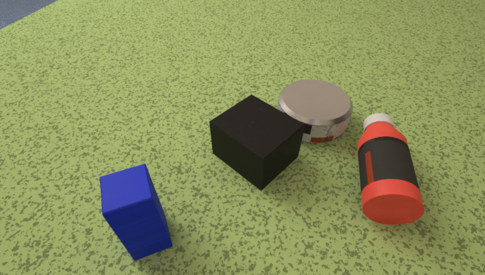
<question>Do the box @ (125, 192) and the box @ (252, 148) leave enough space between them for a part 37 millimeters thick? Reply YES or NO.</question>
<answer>YES.</answer>
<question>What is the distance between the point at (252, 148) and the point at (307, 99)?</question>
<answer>111 millimeters.</answer>
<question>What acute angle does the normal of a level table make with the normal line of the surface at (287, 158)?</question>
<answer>90°.</answer>
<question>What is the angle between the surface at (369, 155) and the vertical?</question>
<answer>36°.</answer>
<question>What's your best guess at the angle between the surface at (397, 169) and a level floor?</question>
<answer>2°.</answer>
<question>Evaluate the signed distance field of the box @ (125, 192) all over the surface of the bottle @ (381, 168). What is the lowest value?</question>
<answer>163 millimeters.</answer>
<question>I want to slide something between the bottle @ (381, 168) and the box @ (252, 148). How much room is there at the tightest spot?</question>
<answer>57 millimeters.</answer>
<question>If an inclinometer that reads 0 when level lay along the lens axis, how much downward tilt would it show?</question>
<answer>45°.</answer>
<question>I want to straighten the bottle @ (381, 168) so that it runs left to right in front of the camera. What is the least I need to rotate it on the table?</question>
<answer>77°.</answer>
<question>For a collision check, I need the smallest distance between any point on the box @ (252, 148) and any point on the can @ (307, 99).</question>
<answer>17 millimeters.</answer>
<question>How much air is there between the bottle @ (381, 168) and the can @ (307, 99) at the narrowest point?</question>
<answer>15 millimeters.</answer>
